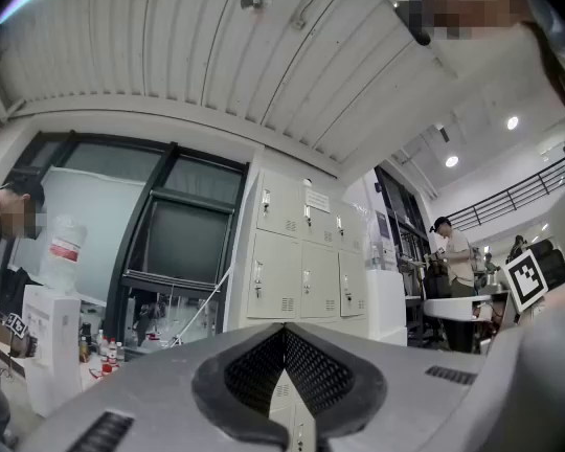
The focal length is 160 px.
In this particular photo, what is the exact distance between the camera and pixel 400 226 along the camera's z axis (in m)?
3.504

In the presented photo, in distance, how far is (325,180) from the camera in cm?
210.5

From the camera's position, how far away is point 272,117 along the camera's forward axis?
5.583ft

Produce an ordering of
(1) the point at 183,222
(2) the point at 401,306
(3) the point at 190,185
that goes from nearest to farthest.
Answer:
1. (2) the point at 401,306
2. (1) the point at 183,222
3. (3) the point at 190,185

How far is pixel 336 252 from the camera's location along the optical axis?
104.5 centimetres

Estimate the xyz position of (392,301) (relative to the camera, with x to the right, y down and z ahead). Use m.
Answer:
(0.924, 0.614, 1.065)

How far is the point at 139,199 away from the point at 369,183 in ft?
11.193

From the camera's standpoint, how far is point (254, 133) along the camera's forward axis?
1.744m

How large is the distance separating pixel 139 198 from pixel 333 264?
5.796 feet

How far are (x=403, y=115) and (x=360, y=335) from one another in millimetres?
2166

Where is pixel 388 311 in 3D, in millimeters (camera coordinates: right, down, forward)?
(843, 657, 1000)

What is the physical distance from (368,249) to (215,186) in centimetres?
177.5

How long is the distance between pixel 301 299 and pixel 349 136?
2020mm

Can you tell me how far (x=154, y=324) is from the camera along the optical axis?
1128 mm

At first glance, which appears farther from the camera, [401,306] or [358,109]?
[358,109]

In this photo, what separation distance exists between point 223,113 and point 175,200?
1144 mm

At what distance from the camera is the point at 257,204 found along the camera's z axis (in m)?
0.915

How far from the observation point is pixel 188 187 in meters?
1.653

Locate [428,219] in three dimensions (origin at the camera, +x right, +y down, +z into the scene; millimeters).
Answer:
(5272, -366, 4550)

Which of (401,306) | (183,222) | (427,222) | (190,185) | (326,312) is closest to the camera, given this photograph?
(326,312)

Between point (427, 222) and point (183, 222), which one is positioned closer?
point (183, 222)

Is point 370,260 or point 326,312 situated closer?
point 326,312

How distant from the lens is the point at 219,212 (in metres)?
1.605
